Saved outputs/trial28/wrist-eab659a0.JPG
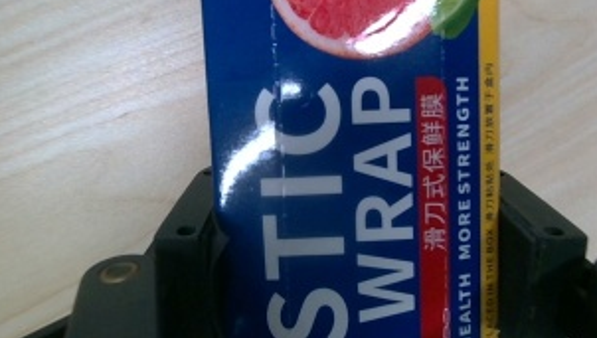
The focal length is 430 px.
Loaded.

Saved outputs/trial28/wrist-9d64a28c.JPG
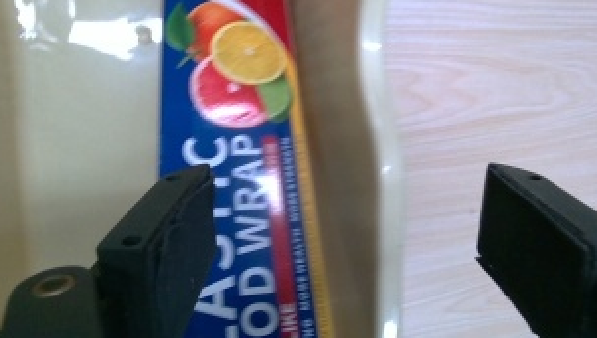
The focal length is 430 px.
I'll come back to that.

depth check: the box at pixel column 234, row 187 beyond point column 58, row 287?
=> Yes
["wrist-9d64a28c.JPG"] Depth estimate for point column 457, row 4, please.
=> 30.7 cm
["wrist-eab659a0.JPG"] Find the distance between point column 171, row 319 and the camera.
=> 7.3 cm
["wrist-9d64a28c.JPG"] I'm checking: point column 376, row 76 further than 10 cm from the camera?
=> Yes
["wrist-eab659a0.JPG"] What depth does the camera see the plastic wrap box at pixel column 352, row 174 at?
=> 7.9 cm
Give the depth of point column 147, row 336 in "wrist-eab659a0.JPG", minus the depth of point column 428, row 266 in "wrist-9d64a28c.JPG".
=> -27.7 cm
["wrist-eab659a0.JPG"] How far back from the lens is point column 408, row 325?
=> 8.0 cm
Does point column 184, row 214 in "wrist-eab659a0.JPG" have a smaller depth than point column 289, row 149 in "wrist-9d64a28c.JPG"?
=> Yes
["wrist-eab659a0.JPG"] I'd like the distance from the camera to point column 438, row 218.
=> 7.9 cm
